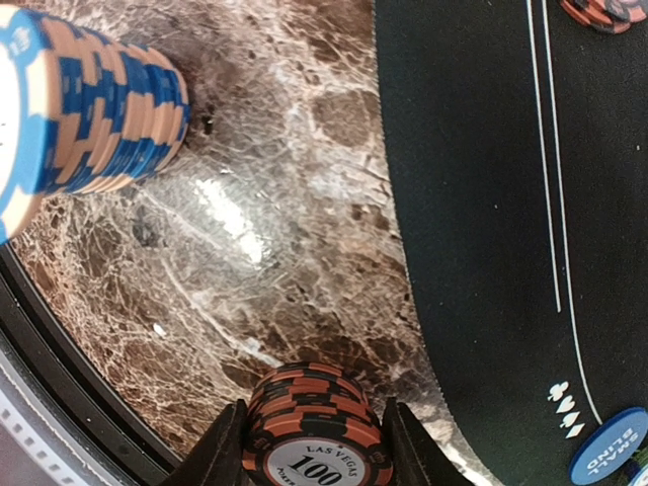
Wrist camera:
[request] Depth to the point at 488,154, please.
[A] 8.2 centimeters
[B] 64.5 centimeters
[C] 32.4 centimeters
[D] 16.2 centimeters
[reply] [A]
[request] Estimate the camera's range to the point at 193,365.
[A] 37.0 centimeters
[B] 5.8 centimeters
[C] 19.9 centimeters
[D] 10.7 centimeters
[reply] [D]
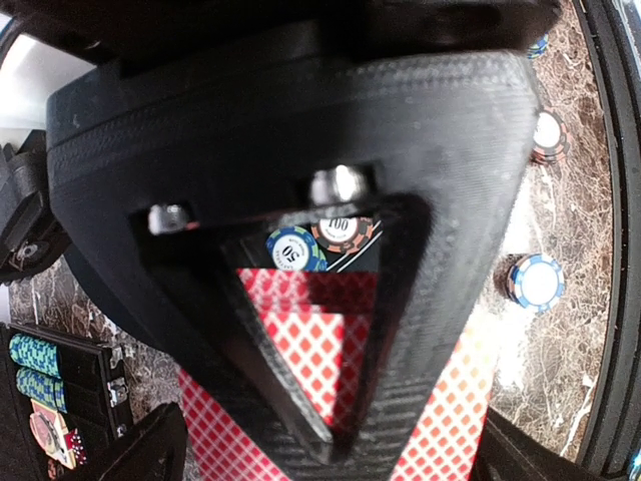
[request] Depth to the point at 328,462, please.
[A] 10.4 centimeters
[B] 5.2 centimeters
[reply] [B]
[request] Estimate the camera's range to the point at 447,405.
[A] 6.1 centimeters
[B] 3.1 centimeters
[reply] [A]
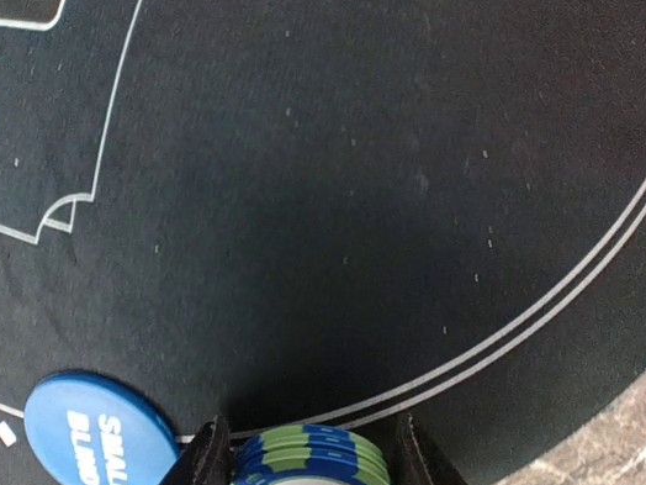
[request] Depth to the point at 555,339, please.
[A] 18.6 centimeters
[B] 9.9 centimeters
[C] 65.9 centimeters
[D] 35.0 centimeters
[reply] [B]
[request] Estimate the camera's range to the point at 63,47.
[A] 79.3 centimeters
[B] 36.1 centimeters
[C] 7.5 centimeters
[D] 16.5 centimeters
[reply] [C]
